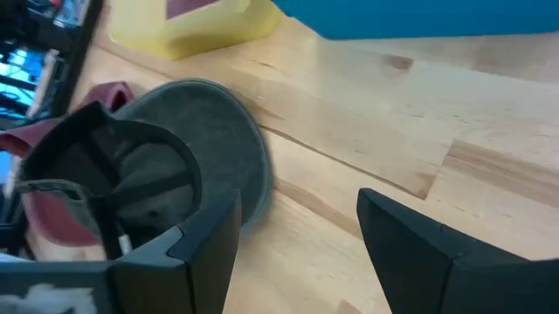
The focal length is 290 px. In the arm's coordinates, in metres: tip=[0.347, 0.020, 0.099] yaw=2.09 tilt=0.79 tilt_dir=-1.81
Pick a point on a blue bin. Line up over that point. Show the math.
Blue bin: pixel (358, 18)
Spot straight below the gripper: (386, 204)
Error right in the image ~ -0.001 m
Error up in the image ~ 0.123 m
Image right, in the arm's axes = (cos(yaw), sin(yaw)) = (cos(2.09), sin(2.09)) = (-0.496, 0.868)
Image up, in the arm's axes = (-sin(yaw), cos(yaw)) = (-0.868, -0.496)
Move = error right * image right + error up * image up = -0.001 * (-0.496, 0.868) + 0.123 * (-0.868, -0.496) = (-0.106, -0.062) m
New position = tip + move = (0.347, 0.020) + (-0.106, -0.062) = (0.241, -0.042) m
Distance to move = sqrt((-0.106)**2 + (-0.062)**2) = 0.123 m
Lined up before the move (within 0.02 m)? 0.123 >= 0.02, so no
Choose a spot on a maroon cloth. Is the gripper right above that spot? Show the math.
Maroon cloth: pixel (51, 219)
Spot straight below the gripper: (386, 204)
Error right in the image ~ -0.370 m
Error up in the image ~ -0.020 m
Image right, in the arm's axes = (cos(yaw), sin(yaw)) = (cos(2.09), sin(2.09)) = (-0.496, 0.868)
Image up, in the arm's axes = (-sin(yaw), cos(yaw)) = (-0.868, -0.496)
Move = error right * image right + error up * image up = -0.370 * (-0.496, 0.868) + (-0.020) * (-0.868, -0.496) = (0.201, -0.311) m
New position = tip + move = (0.347, 0.020) + (0.201, -0.311) = (0.548, -0.291) m
Distance to move = sqrt(0.201**2 + (-0.311)**2) = 0.370 m
Lined up (within 0.02 m)? 0.370 >= 0.02, so no
